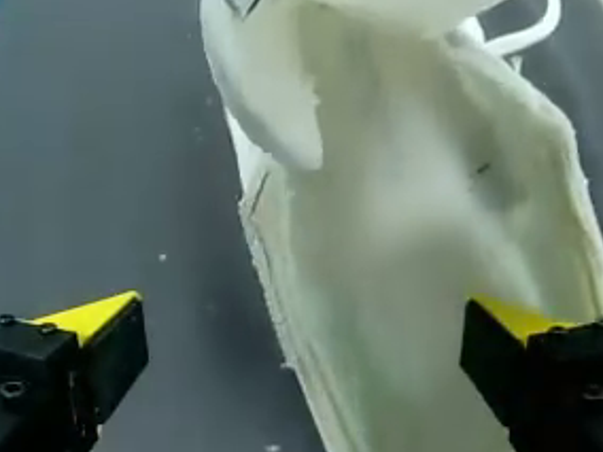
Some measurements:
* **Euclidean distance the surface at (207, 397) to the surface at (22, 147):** 17.0cm
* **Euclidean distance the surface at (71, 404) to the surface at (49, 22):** 26.2cm
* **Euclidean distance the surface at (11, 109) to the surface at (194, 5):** 13.1cm
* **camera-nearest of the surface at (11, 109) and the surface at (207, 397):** The surface at (207, 397)
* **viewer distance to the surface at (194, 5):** 22.4cm
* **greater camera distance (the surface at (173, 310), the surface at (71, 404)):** The surface at (173, 310)
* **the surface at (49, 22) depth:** 23.8cm
